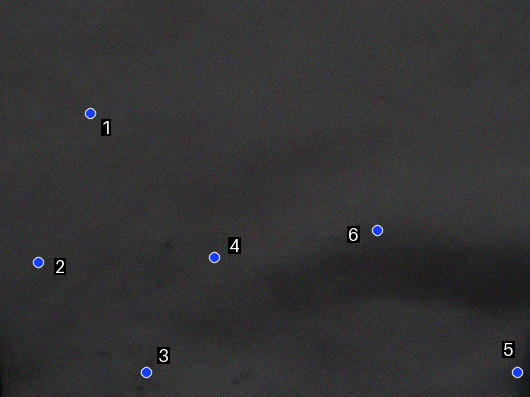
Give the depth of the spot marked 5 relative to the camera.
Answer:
4.9 inches.
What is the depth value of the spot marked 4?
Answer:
4.8 inches.
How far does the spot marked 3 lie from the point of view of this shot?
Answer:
4.9 inches.
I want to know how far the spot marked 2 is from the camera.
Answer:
4.8 inches.
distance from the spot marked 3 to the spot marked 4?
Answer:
0.9 inches.
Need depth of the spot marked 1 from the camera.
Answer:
4.6 inches.
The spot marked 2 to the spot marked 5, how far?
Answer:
3.2 inches.
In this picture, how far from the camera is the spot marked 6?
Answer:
4.8 inches.
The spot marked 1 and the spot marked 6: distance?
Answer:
2.0 inches.
